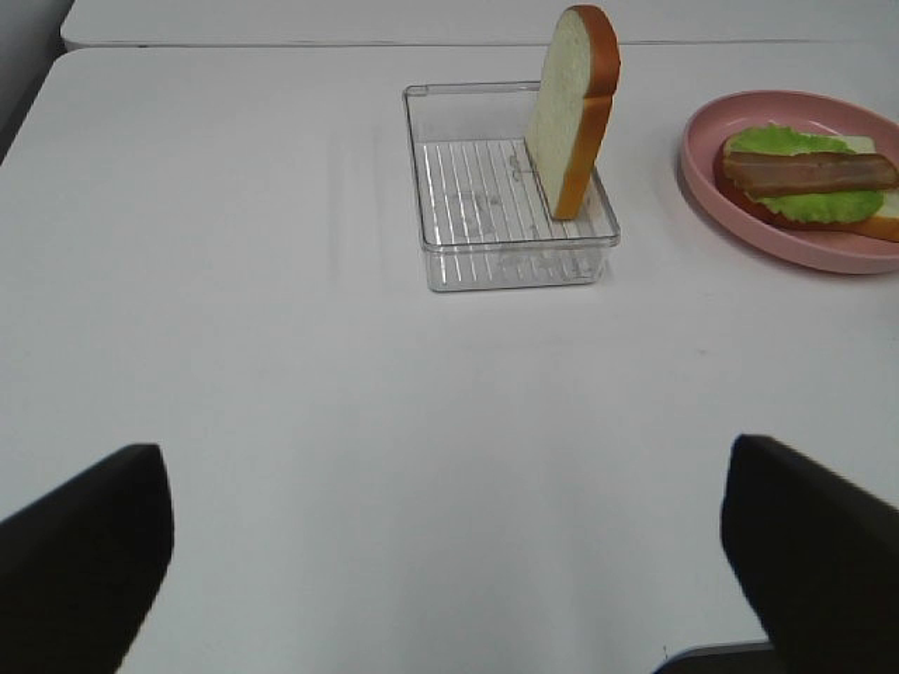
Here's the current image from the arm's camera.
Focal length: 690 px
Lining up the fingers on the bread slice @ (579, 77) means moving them 9.4 cm right and 5.0 cm up.
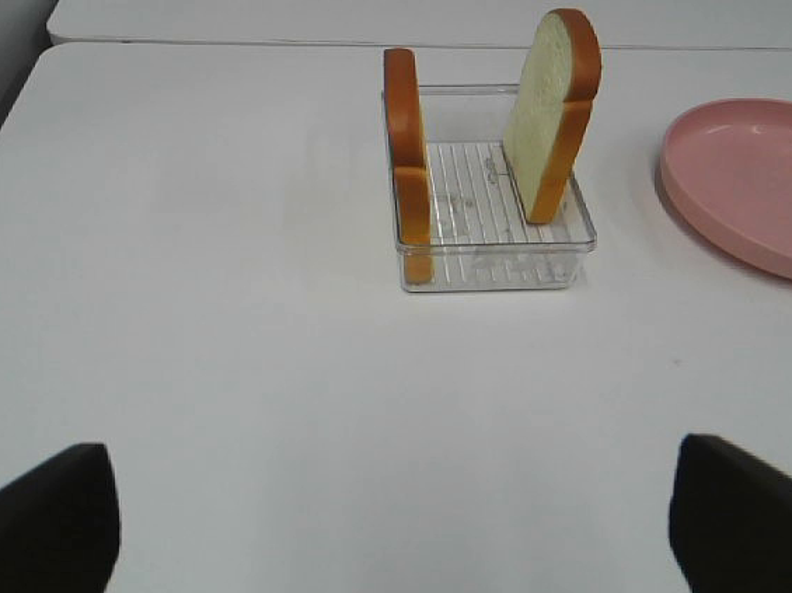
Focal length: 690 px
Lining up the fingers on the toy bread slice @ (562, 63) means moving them 11.6 cm right and 5.9 cm up.
